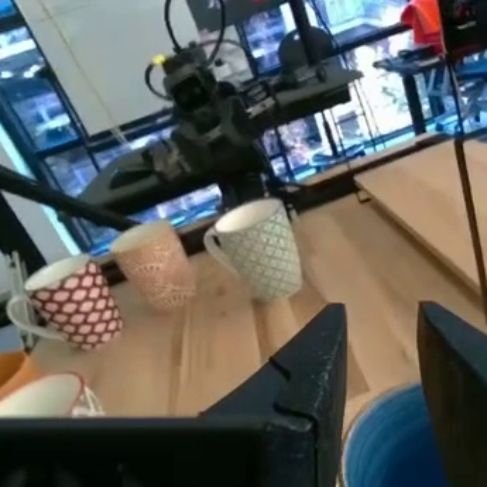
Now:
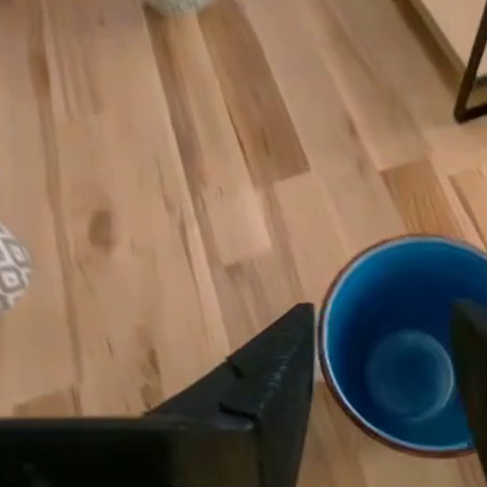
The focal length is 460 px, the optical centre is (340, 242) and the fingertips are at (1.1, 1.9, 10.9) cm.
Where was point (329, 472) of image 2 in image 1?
out of view
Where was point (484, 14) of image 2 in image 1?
[473, 239]
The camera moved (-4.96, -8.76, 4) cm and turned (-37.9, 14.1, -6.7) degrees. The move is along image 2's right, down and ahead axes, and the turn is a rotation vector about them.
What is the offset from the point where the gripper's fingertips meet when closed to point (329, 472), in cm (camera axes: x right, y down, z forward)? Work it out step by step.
Match in image 1: out of view, so can't triangulate
Estimated depth: about 25.0 cm
Right of the camera = (x - centre x) * depth / focal length = (329 - 340) * 25.0 / 460 = -0.6 cm
Down from the camera = (y - centre y) * depth / focal length = (472 - 242) * 25.0 / 460 = 12.5 cm
Offset = (right, down, depth) - fingertips = (-0.6, 12.5, 25.0) - (1.1, 1.9, 10.9) = (-1.7, 10.6, 14.1) cm
Between the fingers? no
